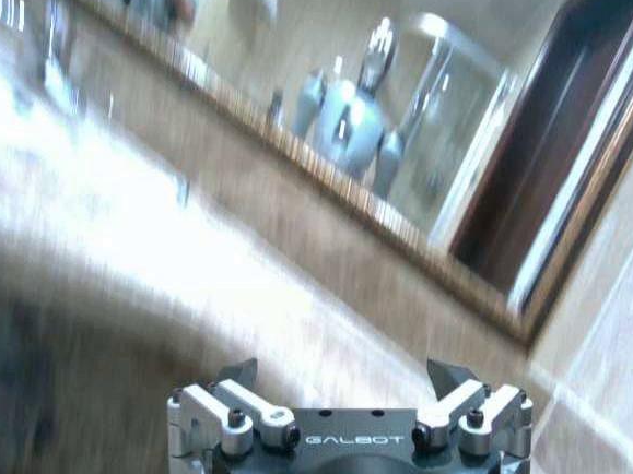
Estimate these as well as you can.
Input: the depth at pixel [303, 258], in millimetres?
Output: 694 millimetres
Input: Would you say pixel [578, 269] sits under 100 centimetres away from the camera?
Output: yes
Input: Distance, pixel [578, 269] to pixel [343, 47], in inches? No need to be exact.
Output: 21 inches
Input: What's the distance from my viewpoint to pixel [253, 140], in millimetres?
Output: 709 millimetres
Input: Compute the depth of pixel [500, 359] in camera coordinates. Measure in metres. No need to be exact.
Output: 0.66 metres
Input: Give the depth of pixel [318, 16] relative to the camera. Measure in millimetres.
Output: 722 millimetres
